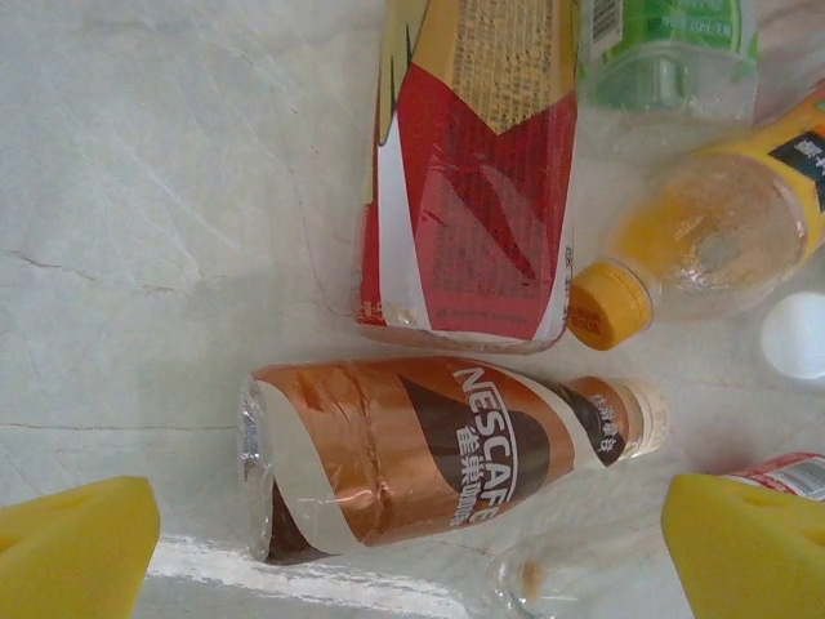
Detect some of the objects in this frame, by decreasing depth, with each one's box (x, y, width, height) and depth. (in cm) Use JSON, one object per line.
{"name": "clear plastic bottle", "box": [471, 512, 195, 107], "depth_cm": 22.4}
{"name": "red white package", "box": [724, 453, 101, 49], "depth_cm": 21.5}
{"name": "white round cap", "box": [761, 291, 64, 89], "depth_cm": 20.8}
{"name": "orange juice bottle", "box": [568, 83, 257, 266], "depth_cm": 19.1}
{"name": "clear plastic bottle", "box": [579, 0, 180, 160], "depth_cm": 17.7}
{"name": "red white package", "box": [356, 0, 223, 352], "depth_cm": 14.0}
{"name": "brown Nescafe bottle", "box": [240, 357, 428, 208], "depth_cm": 13.3}

